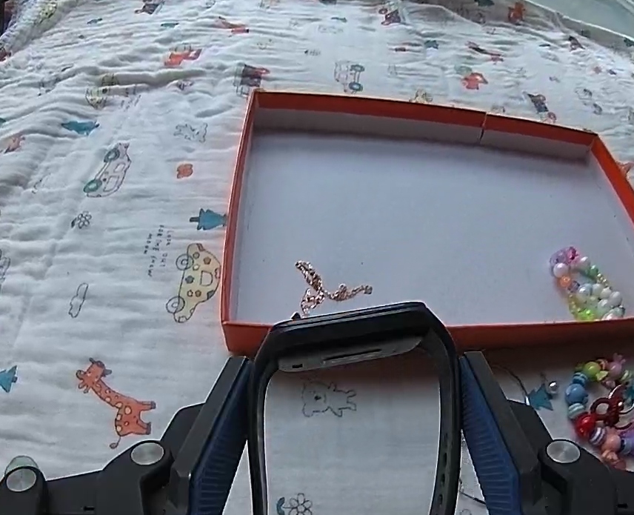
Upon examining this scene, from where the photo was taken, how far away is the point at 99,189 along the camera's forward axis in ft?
0.95

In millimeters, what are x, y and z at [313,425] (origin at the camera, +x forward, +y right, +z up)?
(209, -3, -81)

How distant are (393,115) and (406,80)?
9.2 centimetres

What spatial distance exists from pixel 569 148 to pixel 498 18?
285 mm

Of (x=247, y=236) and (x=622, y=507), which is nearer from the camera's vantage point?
(x=622, y=507)

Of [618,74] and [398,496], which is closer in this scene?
[398,496]

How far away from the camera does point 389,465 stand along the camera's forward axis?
0.651 feet

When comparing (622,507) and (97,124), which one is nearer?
(622,507)

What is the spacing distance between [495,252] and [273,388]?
16.9cm

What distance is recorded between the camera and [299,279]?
0.26 m

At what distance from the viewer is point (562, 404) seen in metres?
0.22

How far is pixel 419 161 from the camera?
333 millimetres

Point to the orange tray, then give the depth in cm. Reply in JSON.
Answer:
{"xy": [578, 323], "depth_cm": 22.0}

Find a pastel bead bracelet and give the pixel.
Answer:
(586,286)

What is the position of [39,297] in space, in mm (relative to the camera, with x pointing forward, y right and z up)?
(234, -165, -24)

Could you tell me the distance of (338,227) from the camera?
0.938ft

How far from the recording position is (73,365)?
0.697ft

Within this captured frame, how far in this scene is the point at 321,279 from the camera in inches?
10.26

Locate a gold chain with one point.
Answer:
[348,294]

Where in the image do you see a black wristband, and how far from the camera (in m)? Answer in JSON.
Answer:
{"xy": [449, 471], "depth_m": 0.110}

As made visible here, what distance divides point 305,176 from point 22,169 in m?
0.22
